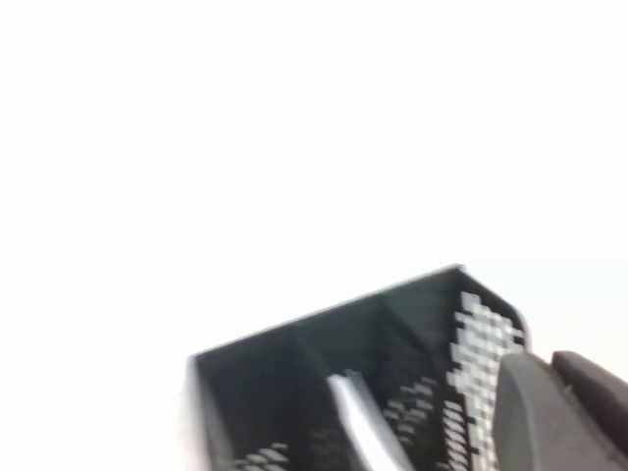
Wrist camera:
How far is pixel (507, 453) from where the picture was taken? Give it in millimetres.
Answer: 103 mm from the camera.
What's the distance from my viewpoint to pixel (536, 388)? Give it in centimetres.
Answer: The camera is 9.3 cm from pixel (536, 388).
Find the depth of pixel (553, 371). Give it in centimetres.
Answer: Close to 10.0 cm.
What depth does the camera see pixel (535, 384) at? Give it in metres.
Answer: Around 0.095 m.
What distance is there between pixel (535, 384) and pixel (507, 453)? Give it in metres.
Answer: The distance is about 0.017 m.
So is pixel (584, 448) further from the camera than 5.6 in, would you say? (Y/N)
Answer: N
